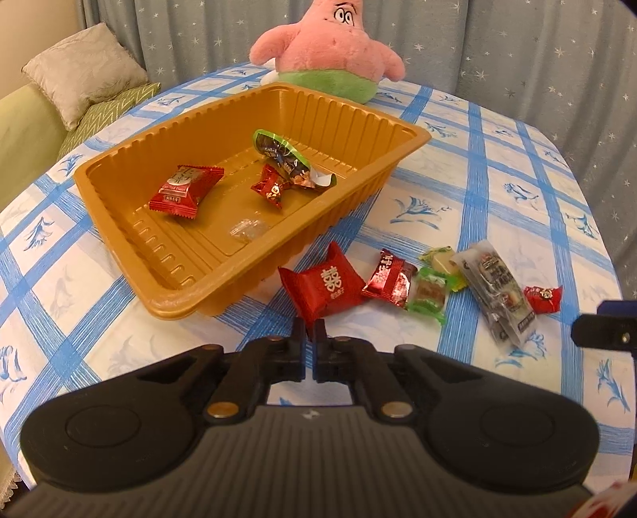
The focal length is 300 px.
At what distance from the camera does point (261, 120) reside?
1.099 feet

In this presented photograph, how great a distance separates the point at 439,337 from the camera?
0.183m

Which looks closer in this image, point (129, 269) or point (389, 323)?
point (129, 269)

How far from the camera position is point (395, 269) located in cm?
20.3

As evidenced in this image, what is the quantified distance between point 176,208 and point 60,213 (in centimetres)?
18.2

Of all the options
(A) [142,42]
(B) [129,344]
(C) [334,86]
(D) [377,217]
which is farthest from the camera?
(A) [142,42]

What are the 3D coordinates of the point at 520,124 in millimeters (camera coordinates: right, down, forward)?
(479, -293, 506)

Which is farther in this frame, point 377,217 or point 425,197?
point 425,197

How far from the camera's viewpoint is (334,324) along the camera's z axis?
0.622 ft

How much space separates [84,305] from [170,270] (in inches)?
3.28

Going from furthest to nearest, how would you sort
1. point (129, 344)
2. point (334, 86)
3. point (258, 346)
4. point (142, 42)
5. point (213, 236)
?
point (142, 42) > point (334, 86) > point (213, 236) > point (129, 344) > point (258, 346)

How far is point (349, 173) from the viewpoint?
0.309 meters

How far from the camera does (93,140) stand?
0.374 metres

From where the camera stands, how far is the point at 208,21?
0.694 m

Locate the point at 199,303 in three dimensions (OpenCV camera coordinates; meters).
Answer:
(-0.049, 0.022, 0.122)

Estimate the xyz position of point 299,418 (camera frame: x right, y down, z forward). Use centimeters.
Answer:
(-0.2, 3.6, 5.8)

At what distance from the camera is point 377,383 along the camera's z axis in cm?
7.3

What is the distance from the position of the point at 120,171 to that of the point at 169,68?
1.014 metres

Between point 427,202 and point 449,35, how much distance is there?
500mm

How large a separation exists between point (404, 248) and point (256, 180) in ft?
0.527

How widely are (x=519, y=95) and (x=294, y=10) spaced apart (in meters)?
0.621

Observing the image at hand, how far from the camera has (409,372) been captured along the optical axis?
7.8 centimetres

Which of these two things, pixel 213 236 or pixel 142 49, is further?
pixel 142 49
